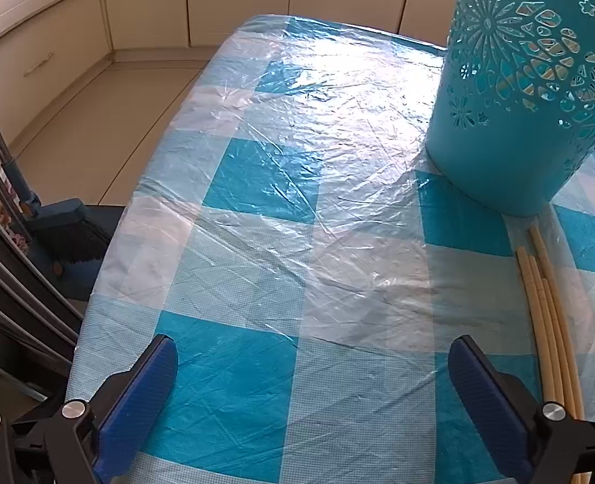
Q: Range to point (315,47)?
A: 28.2 cm
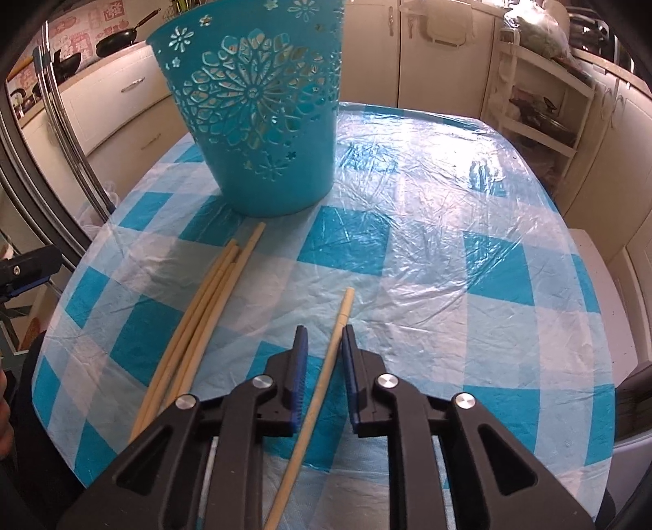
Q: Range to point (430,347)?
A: 12.1 cm
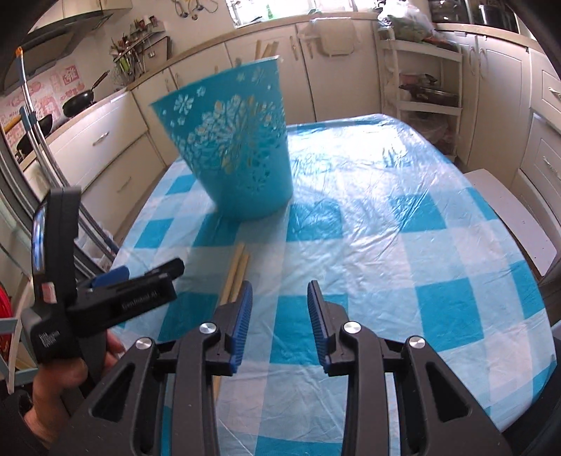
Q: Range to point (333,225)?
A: 20.9 cm
